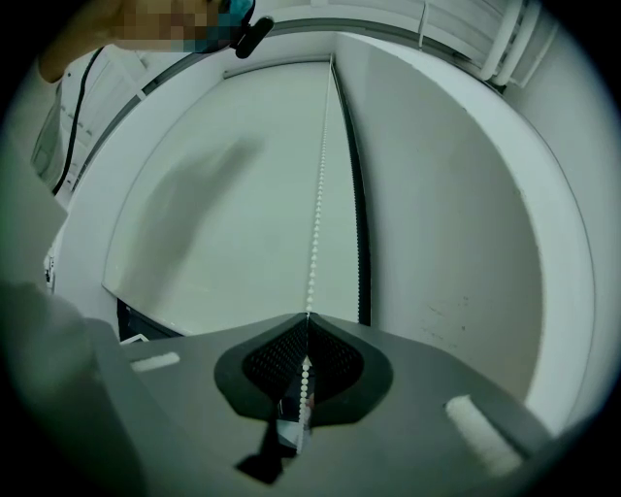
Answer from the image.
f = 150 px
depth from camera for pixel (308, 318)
approximately 10.4 cm
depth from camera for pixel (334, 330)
approximately 8.3 cm
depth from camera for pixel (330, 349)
approximately 8.0 cm
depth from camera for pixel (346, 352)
approximately 6.7 cm
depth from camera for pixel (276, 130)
approximately 30.4 cm
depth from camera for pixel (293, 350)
approximately 8.9 cm
